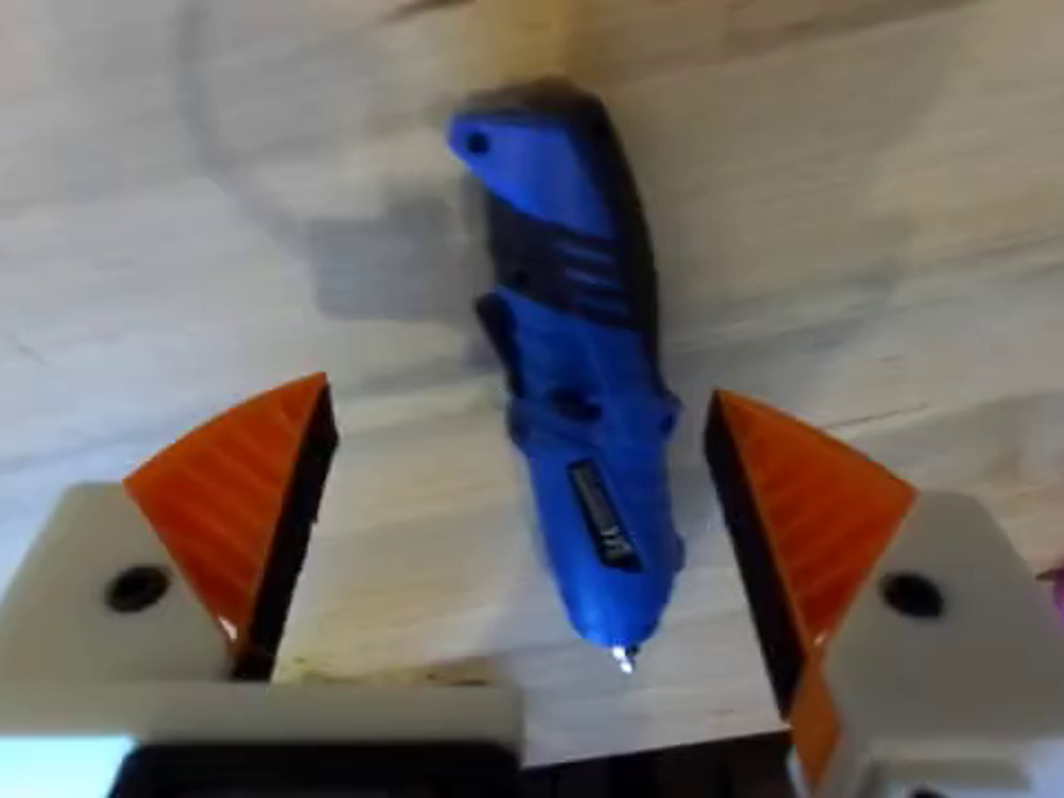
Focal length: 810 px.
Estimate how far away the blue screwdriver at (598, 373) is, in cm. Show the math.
Real span ≈ 4.7 cm
Endpoints: (508, 389), (659, 363)
Apparent span = √((659 - 508)² + (389 - 363)²) = 153 px
Depth = focal length × real span / apparent span = 810 × 4.7 / 153 = 24.9 cm
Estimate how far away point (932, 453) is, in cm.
30.7
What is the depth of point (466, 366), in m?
0.284
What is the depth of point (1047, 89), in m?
0.243
